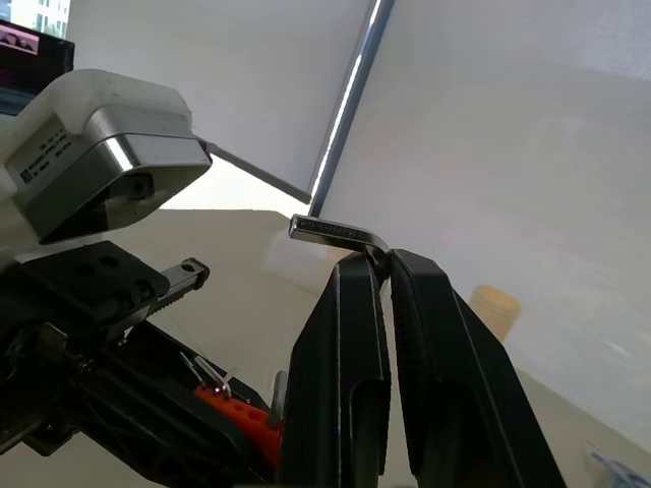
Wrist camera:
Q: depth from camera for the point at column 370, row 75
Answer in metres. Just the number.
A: 0.866
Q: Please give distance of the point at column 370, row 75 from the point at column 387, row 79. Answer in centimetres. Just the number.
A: 4.0
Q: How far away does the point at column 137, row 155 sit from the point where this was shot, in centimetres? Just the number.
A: 9.6
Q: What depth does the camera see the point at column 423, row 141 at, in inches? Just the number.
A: 32.6
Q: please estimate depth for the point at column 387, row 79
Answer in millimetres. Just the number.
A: 849
